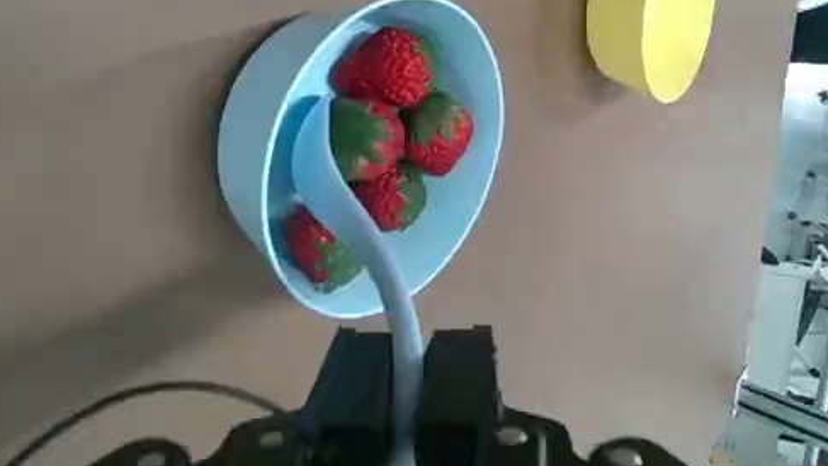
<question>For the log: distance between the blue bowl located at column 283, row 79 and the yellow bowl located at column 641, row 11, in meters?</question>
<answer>approx. 0.251 m</answer>
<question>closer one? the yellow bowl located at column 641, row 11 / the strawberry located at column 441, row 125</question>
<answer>the strawberry</answer>
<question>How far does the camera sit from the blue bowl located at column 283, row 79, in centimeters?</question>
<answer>approx. 19.8 cm</answer>
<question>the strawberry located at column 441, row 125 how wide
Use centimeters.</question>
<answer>approx. 2.8 cm</answer>
